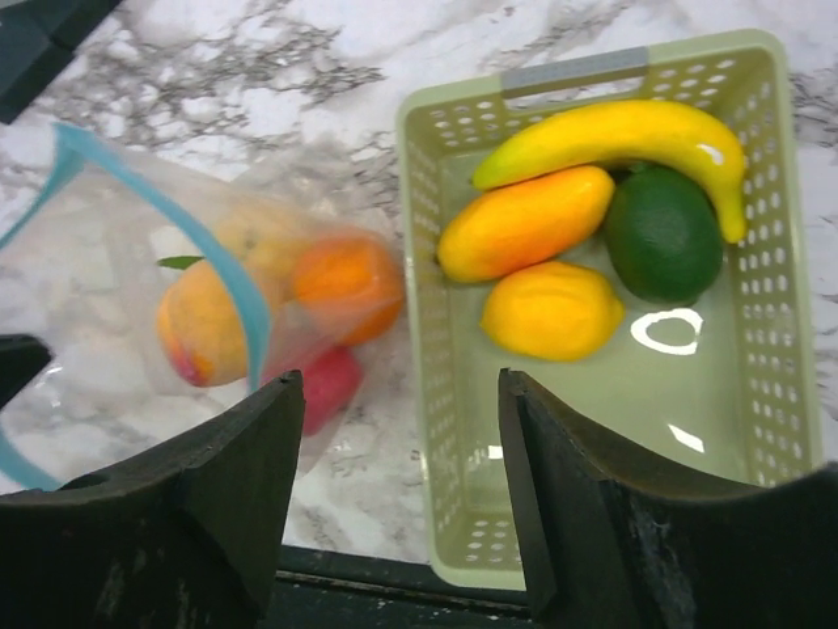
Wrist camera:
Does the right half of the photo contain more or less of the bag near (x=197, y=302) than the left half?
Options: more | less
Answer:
less
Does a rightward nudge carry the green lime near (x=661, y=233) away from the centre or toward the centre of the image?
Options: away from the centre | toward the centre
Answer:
away from the centre
